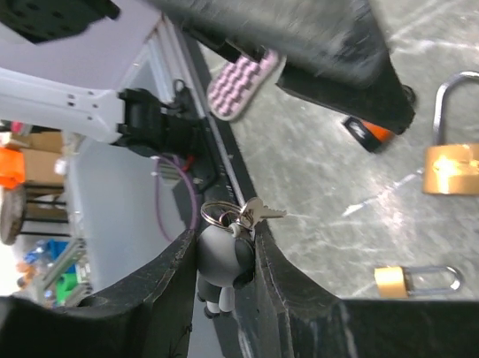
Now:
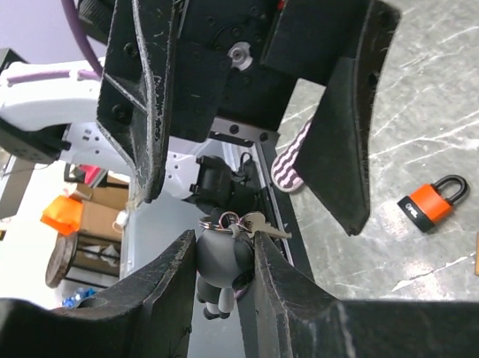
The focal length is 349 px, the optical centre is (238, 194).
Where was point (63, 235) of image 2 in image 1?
[8, 189]
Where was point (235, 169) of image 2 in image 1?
[170, 99]
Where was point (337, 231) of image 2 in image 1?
[283, 158]
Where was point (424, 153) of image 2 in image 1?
hidden
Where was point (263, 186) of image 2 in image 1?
[202, 117]
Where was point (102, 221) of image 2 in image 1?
[48, 168]
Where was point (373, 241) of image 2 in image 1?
[320, 166]
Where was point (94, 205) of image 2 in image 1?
[35, 152]
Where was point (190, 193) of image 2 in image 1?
[119, 134]
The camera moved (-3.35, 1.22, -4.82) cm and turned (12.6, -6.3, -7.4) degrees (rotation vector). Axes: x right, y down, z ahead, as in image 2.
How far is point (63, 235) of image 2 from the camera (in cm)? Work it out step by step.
In image 1: (8, 189)
Lens distortion: small
Corrected for the turn = (8, 189) rotated by (-12.6, 6.3, 7.4) degrees = (55, 238)
Parallax in x = 55 - 63 = -8 px, too small to triangulate
Depth by eye ≈ 235.4 cm
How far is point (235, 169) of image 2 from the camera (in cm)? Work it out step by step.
In image 1: (170, 99)
Lens distortion: small
Corrected for the turn = (170, 99) rotated by (-12.6, 6.3, 7.4) degrees = (218, 173)
Parallax in x = 218 - 235 = -17 px
Pixels from centre = 218 - 238 = -20 px
Depth = (focal length * move right - pixels from centre * move ahead) / parallax = (349 * (-3.35) - (-20) * (-4.82)) / (-17) = (-1169.15 - 96.4) / (-17) = -1265.55 / (-17) = 74.4 cm
